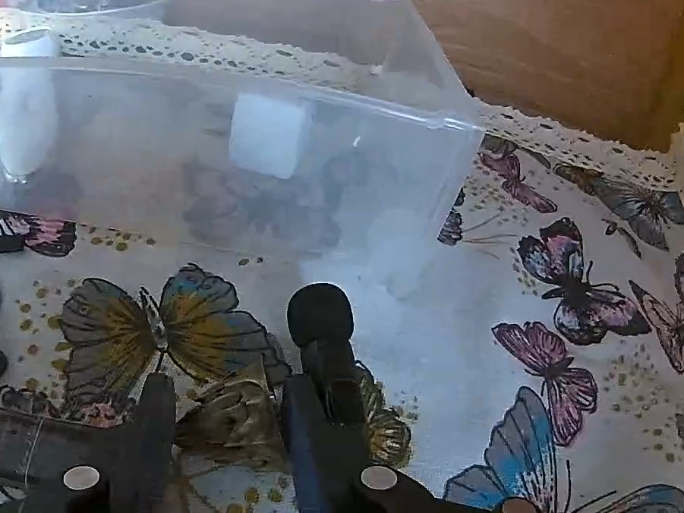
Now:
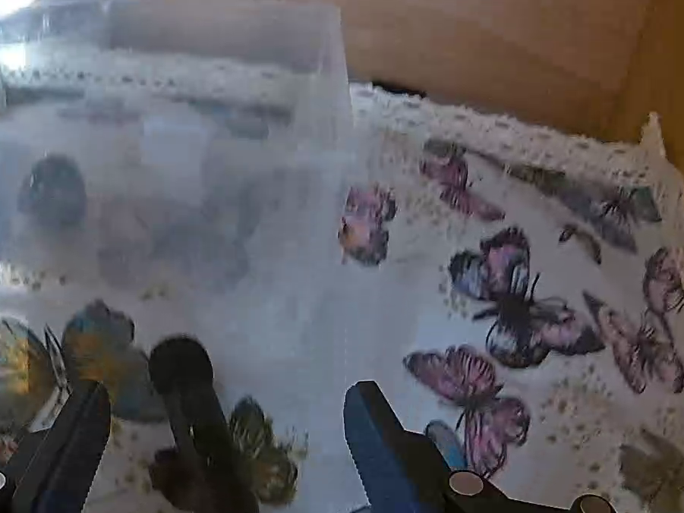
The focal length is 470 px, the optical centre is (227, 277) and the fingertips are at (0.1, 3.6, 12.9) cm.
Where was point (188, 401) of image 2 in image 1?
[330, 354]
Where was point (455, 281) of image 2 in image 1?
[525, 263]
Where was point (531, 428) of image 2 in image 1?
[599, 398]
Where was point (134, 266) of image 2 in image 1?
[226, 231]
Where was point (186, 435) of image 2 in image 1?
[316, 396]
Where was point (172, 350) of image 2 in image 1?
[317, 295]
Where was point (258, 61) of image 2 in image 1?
[321, 49]
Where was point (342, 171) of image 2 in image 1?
[455, 141]
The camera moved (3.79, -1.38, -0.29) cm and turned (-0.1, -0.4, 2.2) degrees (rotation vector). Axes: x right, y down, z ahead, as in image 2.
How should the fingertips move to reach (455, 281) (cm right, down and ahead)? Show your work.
Same point in image 1: (525, 263)
Lens distortion: too large to triangulate
Estimated depth ≈ 18.4 cm
Right of the camera ≈ 9.8 cm
Down from the camera ≈ 0.2 cm
From the fingertips = (right, down, depth) − fingertips = (9.8, 0.2, 18.4) − (0.1, 3.6, 12.9) = (9.7, -3.4, 5.5) cm
Between the fingers? no
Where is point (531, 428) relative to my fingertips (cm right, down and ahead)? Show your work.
Same point in image 1: (599, 398)
Lens distortion: too large to triangulate
Estimated depth ≈ 13.8 cm
Right of the camera ≈ 11.1 cm
Down from the camera ≈ 5.5 cm
From the fingertips = (right, down, depth) − fingertips = (11.1, 5.5, 13.8) − (0.1, 3.6, 12.9) = (11.0, 1.9, 0.9) cm
Between the fingers? no
